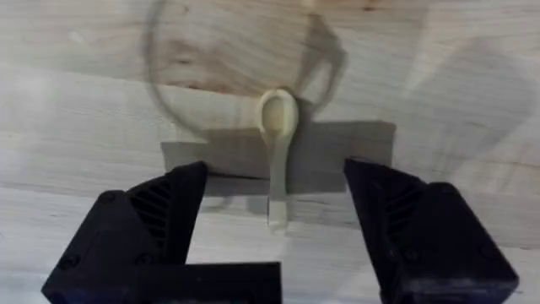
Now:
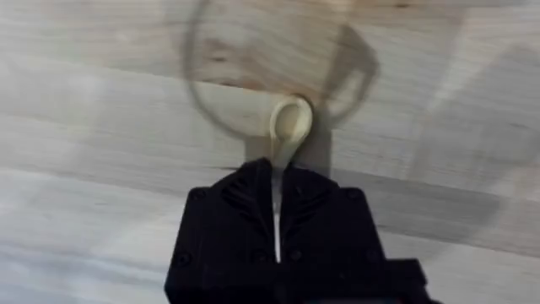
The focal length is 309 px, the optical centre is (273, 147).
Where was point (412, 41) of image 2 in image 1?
[377, 44]
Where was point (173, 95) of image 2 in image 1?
[135, 98]
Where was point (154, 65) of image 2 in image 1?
[114, 67]
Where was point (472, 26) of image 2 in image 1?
[433, 30]
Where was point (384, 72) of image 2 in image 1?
[351, 74]
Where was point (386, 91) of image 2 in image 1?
[354, 93]
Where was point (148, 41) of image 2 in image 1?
[105, 42]
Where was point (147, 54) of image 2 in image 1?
[105, 55]
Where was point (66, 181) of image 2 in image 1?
[16, 193]
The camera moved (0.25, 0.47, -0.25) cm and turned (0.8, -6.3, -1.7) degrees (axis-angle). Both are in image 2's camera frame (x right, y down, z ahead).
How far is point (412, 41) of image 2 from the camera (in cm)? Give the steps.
Same point in image 1: (377, 44)
Lens distortion: small
With the camera's turn undone = (377, 44) rotated by (-0.8, 6.3, 1.7) degrees = (419, 48)
Parallax in x = 419 − 412 = 7 px, too small to triangulate
Estimated depth ≈ 16.8 cm
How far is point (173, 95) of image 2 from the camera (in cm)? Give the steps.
Same point in image 1: (135, 98)
Lens distortion: small
With the camera's turn undone = (135, 98) rotated by (-0.8, 6.3, 1.7) degrees = (176, 101)
Parallax in y = 101 − 95 = 6 px, too small to triangulate
Estimated depth ≈ 19.7 cm
